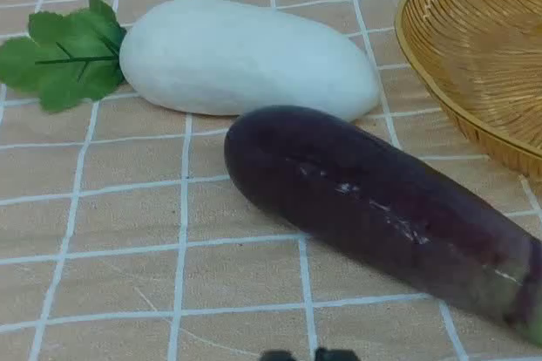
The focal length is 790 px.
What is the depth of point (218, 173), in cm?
33.8
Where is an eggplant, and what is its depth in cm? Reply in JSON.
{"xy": [315, 170], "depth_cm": 28.0}
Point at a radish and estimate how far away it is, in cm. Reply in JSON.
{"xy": [218, 57], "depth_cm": 34.6}
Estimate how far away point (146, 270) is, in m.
0.296
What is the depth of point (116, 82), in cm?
39.5
